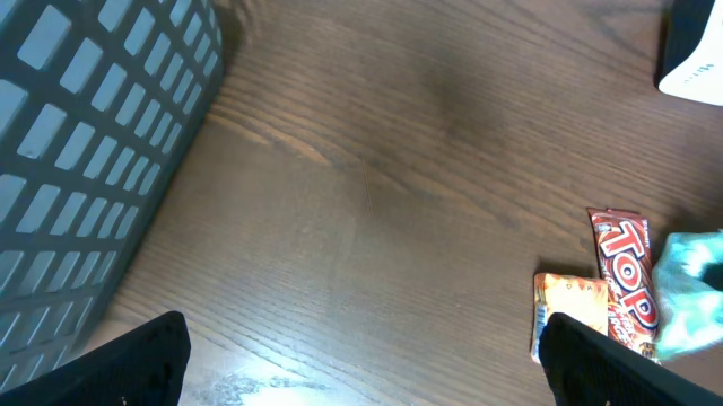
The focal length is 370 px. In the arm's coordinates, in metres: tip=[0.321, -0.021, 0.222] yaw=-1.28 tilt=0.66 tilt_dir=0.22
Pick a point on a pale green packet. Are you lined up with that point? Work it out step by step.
Pale green packet: pixel (689, 299)
Spot straight below the gripper: (346, 294)
Error right in the image ≈ 0.272 m
Error up in the image ≈ 0.000 m
Image right, in the arm's axes = (cos(yaw), sin(yaw)) = (cos(-1.28), sin(-1.28)) = (0.287, -0.958)
Image up, in the arm's axes = (-sin(yaw), cos(yaw)) = (0.958, 0.287)
Move = error right · image right + error up · image up = 0.272 · (0.287, -0.958) + 0.000 · (0.958, 0.287) = (0.078, -0.261) m
New position = tip + move = (0.321, -0.021) + (0.078, -0.261) = (0.399, -0.282) m
Distance to move = √(0.078² + (-0.261)²) = 0.272 m
Lined up (within 0.02 m)? 0.272 ≥ 0.02, so no
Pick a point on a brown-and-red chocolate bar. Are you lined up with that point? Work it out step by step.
Brown-and-red chocolate bar: pixel (618, 226)
Spot straight below the gripper: (346, 294)
Error right in the image ≈ 0.251 m
Error up in the image ≈ 0.065 m
Image right, in the arm's axes = (cos(yaw), sin(yaw)) = (cos(-1.28), sin(-1.28)) = (0.287, -0.958)
Image up, in the arm's axes = (-sin(yaw), cos(yaw)) = (0.958, 0.287)
Move = error right · image right + error up · image up = 0.251 · (0.287, -0.958) + 0.065 · (0.958, 0.287) = (0.134, -0.222) m
New position = tip + move = (0.321, -0.021) + (0.134, -0.222) = (0.455, -0.243) m
Distance to move = √(0.134² + (-0.222)²) = 0.259 m
Lined up (within 0.02 m)? 0.259 ≥ 0.02, so no
